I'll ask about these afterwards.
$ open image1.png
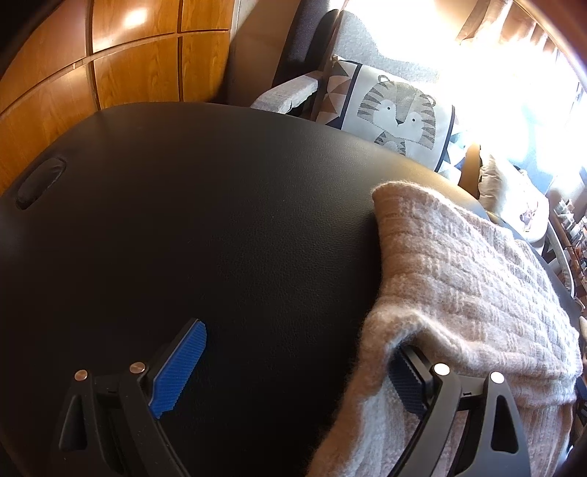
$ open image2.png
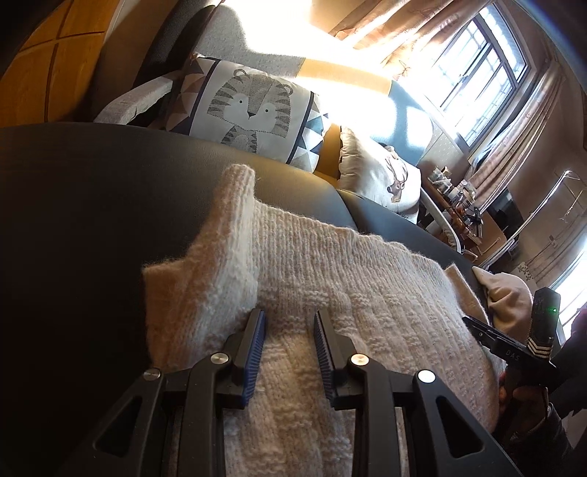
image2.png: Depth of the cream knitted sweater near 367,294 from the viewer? 147 millimeters
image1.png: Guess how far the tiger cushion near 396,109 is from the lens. 501 millimeters
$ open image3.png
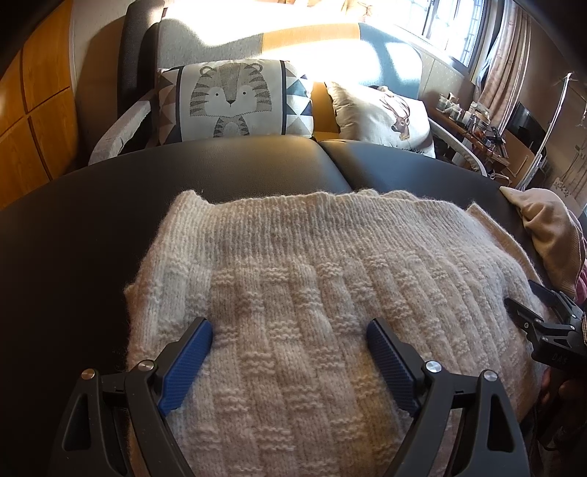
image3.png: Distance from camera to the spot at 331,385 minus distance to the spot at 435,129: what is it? -657 millimeters
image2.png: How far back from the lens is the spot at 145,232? 143 millimeters
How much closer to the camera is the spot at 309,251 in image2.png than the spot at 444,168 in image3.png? 228 millimeters
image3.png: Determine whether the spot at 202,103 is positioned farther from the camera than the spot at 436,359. Yep
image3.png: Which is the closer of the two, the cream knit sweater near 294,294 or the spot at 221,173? The cream knit sweater near 294,294
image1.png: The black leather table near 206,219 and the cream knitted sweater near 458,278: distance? 174 millimeters
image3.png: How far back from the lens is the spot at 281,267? 138 millimeters
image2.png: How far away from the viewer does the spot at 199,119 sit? 513 millimeters
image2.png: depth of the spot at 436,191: 1200 millimeters
